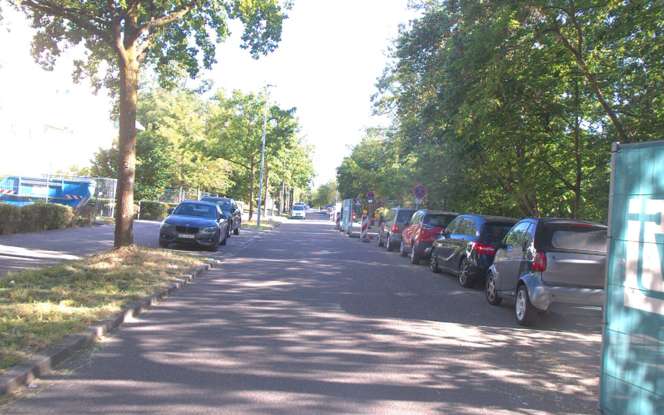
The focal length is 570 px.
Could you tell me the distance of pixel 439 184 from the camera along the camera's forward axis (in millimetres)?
26525

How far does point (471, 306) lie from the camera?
9.52 meters

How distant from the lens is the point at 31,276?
30.6 ft

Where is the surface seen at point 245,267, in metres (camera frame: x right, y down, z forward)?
(-2.13, 1.41, 14.10)

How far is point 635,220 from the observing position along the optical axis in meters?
3.81

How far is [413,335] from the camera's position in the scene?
704 cm

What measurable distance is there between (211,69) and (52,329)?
35.8ft

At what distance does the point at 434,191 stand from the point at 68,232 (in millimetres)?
17671

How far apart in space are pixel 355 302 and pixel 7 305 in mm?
4984

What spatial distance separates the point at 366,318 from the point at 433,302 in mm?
2128

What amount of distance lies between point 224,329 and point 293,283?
14.3ft

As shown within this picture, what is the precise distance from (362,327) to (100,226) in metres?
19.3

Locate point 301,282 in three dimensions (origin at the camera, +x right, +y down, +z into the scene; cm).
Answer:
(-61, 144, 1152)

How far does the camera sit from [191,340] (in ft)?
21.4

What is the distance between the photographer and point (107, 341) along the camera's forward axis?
21.2ft

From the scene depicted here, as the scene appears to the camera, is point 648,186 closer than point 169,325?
Yes

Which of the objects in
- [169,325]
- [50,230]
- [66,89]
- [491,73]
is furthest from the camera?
[66,89]

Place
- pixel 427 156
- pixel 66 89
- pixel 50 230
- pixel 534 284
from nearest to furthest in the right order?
pixel 534 284 → pixel 50 230 → pixel 427 156 → pixel 66 89

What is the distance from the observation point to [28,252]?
13450 mm

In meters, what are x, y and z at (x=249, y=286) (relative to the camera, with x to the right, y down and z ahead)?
(-1.56, 1.43, 10.93)

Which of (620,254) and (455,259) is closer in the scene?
(620,254)

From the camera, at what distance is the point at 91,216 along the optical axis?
23.5m

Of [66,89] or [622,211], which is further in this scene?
[66,89]
